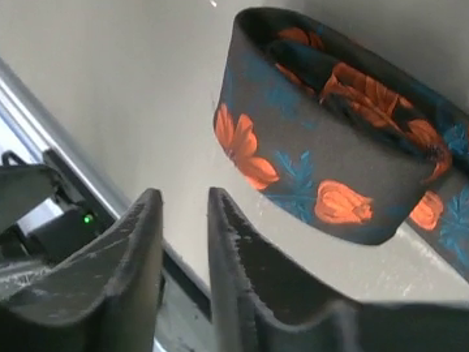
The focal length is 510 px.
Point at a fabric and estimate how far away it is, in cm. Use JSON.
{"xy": [360, 150], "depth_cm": 16.9}
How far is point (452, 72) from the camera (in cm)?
18.2
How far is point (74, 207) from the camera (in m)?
0.505
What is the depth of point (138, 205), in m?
0.127
